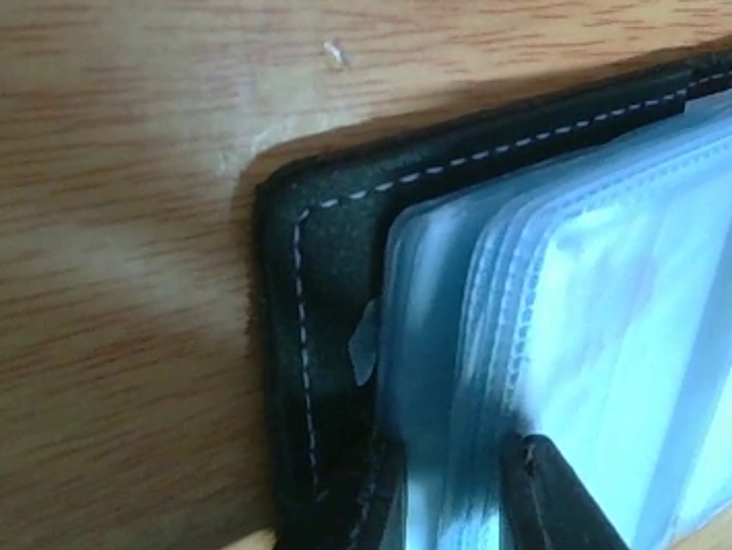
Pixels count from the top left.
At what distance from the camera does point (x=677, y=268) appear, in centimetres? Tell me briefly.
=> The z-distance from the camera to point (x=677, y=268) is 9.8 cm.
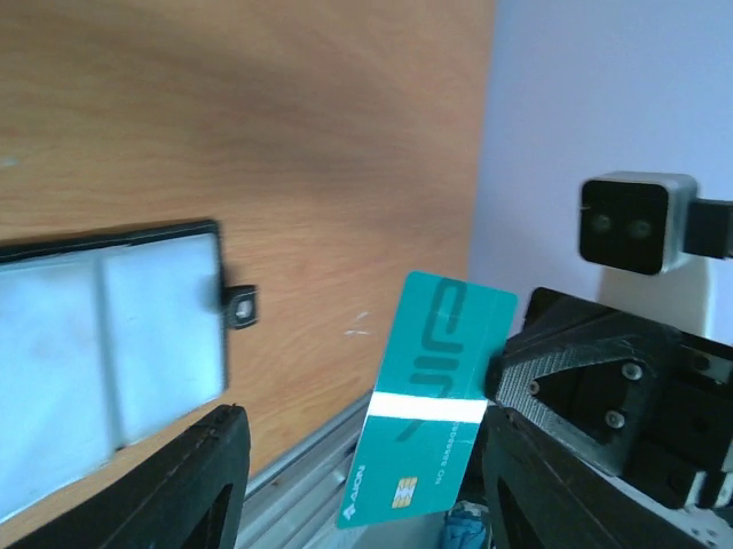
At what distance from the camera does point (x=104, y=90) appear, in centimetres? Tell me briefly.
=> The z-distance from the camera to point (x=104, y=90) is 18.6 cm.
